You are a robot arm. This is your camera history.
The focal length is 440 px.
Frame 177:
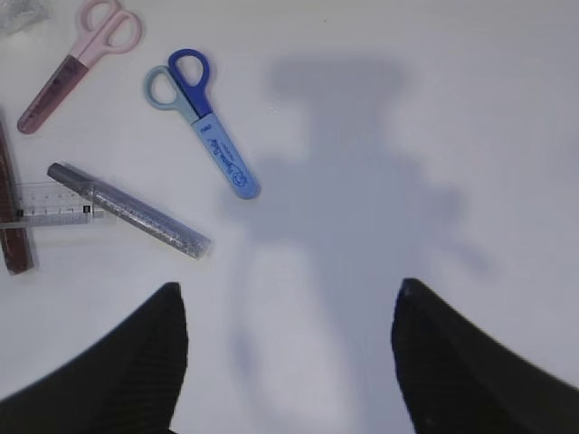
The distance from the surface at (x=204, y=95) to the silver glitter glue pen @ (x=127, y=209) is 9.9 cm.
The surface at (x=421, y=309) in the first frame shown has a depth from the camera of 9.8 cm.
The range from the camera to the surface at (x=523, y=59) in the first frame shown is 31.1 cm.
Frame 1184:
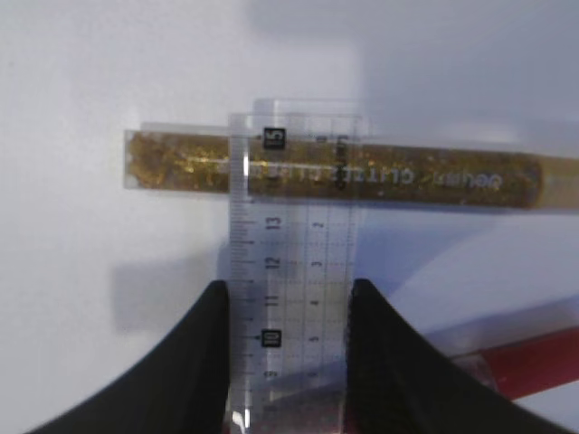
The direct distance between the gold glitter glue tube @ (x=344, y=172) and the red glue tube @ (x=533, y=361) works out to 7.5 cm.
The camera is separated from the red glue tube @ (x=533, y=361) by 12.0 cm.
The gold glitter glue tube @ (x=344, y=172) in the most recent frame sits 10.0 cm from the camera.
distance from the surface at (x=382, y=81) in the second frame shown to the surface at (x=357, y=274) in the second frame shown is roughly 5.2 cm
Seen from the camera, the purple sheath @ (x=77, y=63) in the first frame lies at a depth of 34.0 cm.
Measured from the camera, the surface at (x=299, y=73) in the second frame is 11.2 cm away.
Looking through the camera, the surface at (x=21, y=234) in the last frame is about 12.0 cm away.
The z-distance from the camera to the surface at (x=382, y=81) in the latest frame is 11.3 cm.
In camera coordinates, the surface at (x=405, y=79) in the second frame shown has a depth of 11.3 cm.
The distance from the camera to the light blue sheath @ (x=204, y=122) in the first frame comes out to 32.2 cm.
